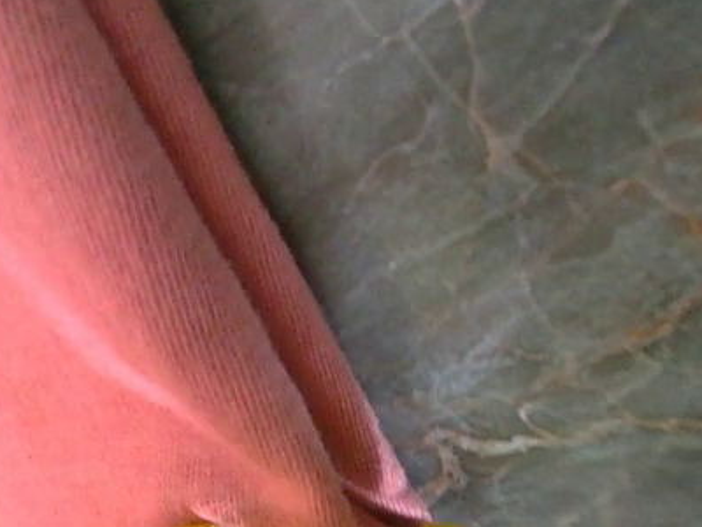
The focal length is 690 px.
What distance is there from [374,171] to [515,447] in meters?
0.041

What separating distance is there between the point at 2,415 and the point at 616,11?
0.321ft

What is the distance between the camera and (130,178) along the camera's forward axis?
0.233ft

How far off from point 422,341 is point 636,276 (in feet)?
0.082

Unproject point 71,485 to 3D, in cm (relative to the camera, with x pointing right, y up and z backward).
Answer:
(-4.4, -3.5, -10.4)

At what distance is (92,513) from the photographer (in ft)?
0.344

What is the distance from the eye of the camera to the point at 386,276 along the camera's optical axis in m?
0.078

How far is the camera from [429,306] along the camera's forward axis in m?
0.079

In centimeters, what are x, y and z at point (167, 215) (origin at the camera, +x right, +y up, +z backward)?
(-2.0, 0.5, -7.3)

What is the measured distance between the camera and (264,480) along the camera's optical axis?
0.276 ft

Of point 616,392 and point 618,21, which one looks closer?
point 618,21

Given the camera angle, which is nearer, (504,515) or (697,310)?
(697,310)

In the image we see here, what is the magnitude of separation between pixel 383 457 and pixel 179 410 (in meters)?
0.027

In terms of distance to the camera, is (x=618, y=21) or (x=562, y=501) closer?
(x=618, y=21)

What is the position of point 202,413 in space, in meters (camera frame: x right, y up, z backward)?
(-0.018, -0.018, -0.081)

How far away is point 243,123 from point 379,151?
0.60 inches

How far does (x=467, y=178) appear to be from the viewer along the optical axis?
0.224 feet

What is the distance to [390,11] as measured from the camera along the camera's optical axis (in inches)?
2.43

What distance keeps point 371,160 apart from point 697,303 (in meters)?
0.035

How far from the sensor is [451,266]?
75mm

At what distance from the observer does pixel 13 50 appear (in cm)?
6.6
